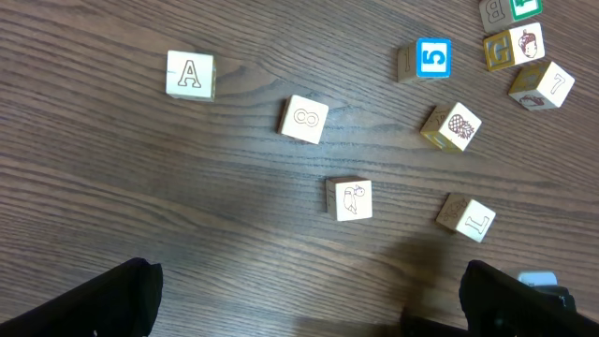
tool tip to the owl cube seen at (349, 199), distance please -> 14.9 cm
